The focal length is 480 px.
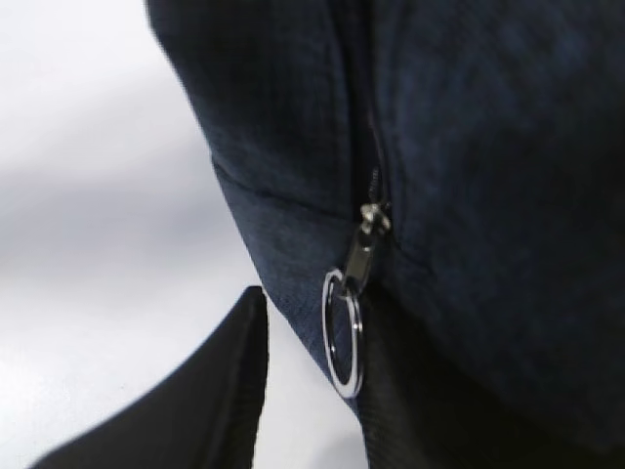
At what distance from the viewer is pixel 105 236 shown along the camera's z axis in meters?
0.22

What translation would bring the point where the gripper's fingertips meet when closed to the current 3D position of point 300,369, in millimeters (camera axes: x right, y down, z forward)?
(-4, 30, 53)

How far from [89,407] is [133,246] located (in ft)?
0.22

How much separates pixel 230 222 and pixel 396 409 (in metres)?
0.15

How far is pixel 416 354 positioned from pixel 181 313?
12.9cm

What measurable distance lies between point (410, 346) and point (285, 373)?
3.81 inches

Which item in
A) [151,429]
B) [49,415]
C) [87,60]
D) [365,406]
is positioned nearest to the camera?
[151,429]

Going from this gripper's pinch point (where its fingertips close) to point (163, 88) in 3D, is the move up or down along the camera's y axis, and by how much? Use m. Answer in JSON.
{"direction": "up", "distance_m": 0.098}

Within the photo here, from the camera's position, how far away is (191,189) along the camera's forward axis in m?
0.23

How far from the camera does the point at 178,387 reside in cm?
7.5

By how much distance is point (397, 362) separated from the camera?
83mm

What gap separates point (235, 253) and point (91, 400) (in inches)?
2.97

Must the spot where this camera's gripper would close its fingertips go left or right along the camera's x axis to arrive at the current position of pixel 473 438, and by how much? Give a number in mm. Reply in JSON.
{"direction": "right", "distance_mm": 21}

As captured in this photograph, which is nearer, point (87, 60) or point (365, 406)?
point (365, 406)

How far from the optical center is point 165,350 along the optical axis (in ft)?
0.60

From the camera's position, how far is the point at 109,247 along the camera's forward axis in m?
0.21

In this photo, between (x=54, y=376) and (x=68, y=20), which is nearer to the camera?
(x=54, y=376)

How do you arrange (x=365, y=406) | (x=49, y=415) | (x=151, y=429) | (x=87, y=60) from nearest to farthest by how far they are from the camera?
1. (x=151, y=429)
2. (x=365, y=406)
3. (x=49, y=415)
4. (x=87, y=60)

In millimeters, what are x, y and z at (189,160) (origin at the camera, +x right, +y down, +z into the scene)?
(-62, -28, 238)

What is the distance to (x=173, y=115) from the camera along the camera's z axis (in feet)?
0.85

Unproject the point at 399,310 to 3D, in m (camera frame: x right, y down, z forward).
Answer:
(0.018, 0.020, 0.102)

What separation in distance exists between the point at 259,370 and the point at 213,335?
17 mm

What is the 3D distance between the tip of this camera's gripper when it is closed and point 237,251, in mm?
91

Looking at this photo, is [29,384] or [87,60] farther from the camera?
[87,60]

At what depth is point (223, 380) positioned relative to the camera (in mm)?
77

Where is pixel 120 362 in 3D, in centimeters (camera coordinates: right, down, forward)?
(-7.3, 5.5, 18.3)

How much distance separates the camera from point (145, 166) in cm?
23.9
